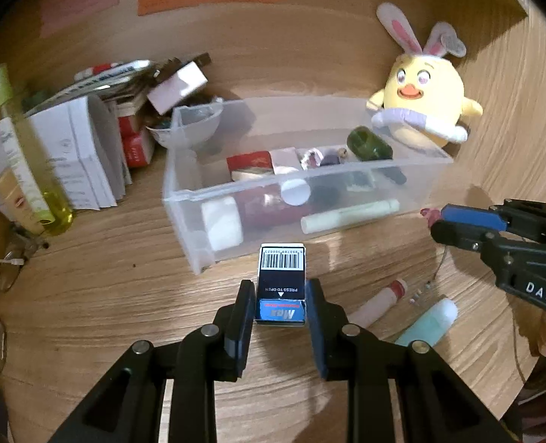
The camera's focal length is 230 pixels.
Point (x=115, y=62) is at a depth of 22 centimetres.
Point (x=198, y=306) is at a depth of 15 centimetres.
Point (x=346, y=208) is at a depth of 18 centimetres.
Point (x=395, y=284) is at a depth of 16 centimetres.
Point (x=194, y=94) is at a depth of 26 centimetres.
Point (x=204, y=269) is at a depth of 17 centimetres.
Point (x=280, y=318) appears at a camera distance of 12 centimetres.
